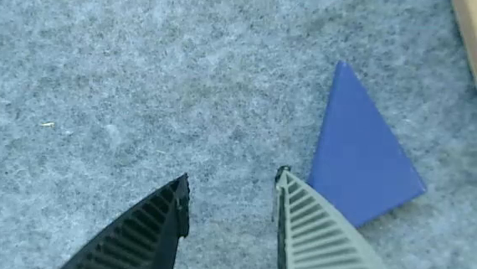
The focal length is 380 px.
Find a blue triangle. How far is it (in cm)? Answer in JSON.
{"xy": [364, 173], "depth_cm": 11.6}
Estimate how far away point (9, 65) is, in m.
0.14
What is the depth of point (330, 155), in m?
0.12
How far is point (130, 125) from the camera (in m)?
0.14
